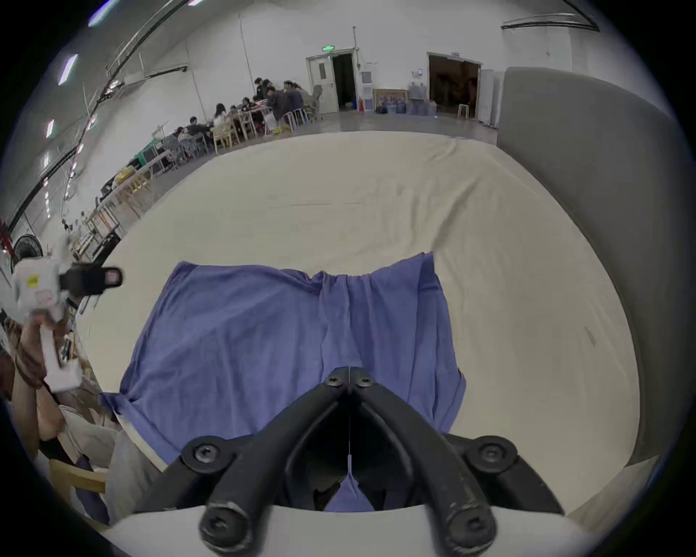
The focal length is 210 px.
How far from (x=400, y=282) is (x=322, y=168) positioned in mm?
539

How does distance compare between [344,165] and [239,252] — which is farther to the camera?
[344,165]

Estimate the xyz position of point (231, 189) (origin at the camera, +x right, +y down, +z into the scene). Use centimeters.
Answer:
(-43.8, -33.4, 64.6)

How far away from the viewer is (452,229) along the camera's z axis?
1.232ft

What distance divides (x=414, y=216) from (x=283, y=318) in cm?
32.8

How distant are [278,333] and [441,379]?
0.718 feet

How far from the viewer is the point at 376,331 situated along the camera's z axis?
25.5 centimetres

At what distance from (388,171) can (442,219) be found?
0.275 m

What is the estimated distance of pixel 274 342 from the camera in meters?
0.260

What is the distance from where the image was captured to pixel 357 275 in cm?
32.8

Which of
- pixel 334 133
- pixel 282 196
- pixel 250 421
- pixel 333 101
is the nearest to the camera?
pixel 250 421

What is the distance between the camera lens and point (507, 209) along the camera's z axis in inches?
16.22

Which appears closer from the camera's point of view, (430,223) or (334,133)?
(430,223)

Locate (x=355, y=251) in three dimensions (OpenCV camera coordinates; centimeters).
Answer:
(1.3, -4.7, 36.0)

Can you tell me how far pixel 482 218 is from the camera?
0.394 metres

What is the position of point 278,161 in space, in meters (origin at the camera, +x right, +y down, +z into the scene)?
(-0.298, -0.505, 0.762)

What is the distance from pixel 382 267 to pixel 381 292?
6.2 cm

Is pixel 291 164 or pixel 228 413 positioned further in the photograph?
pixel 291 164

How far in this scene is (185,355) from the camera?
0.820 feet

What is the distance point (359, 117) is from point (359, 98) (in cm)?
125.0

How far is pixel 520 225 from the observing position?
1.220 feet

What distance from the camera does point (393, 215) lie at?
1.374 ft

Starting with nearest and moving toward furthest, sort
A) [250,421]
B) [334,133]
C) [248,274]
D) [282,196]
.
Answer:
[250,421], [248,274], [282,196], [334,133]
